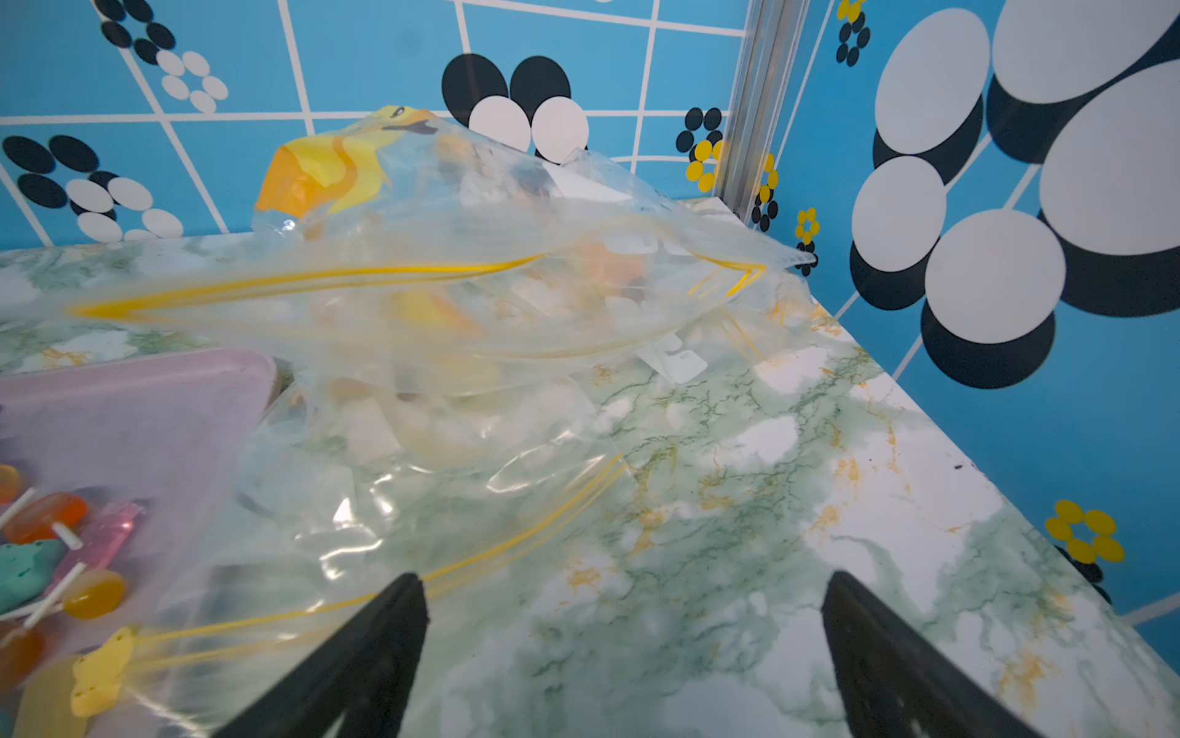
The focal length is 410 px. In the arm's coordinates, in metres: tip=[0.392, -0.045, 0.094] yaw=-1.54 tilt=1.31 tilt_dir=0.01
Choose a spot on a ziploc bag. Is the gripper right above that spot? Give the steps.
Ziploc bag: at (346, 508)
Spot straight below the gripper: (598, 689)
Offset right in the picture ≈ -0.115 m
Offset up in the picture ≈ 0.059 m
Picture right, in the arm's axes = (cos(yaw), sin(yaw)) = (cos(-1.54), sin(-1.54)) = (0.031, -1.000)
Picture up, in the arm's axes = (-sin(yaw), cos(yaw)) = (1.000, 0.031)
Move = offset right × picture right + offset up × picture up = -0.115 × (0.031, -1.000) + 0.059 × (1.000, 0.031) = (0.055, 0.117) m
Goal = tip + move = (0.392, -0.045) + (0.055, 0.117) = (0.447, 0.072) m
Distance to move = √(0.055² + 0.117²) = 0.129 m
Lined up (within 0.02 m)? 0.129 ≥ 0.02, so no
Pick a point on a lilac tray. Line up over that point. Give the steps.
Lilac tray: at (133, 428)
Spot straight below the gripper: (598, 689)
Offset right in the picture ≈ -0.232 m
Offset up in the picture ≈ 0.091 m
Picture right, in the arm's axes = (cos(yaw), sin(yaw)) = (cos(-1.54), sin(-1.54)) = (0.031, -1.000)
Picture up, in the arm's axes = (-sin(yaw), cos(yaw)) = (1.000, 0.031)
Move = offset right × picture right + offset up × picture up = -0.232 × (0.031, -1.000) + 0.091 × (1.000, 0.031) = (0.084, 0.235) m
Goal = tip + move = (0.392, -0.045) + (0.084, 0.235) = (0.476, 0.190) m
Distance to move = √(0.084² + 0.235²) = 0.250 m
Already lined up (within 0.02 m)? 0.250 ≥ 0.02, so no
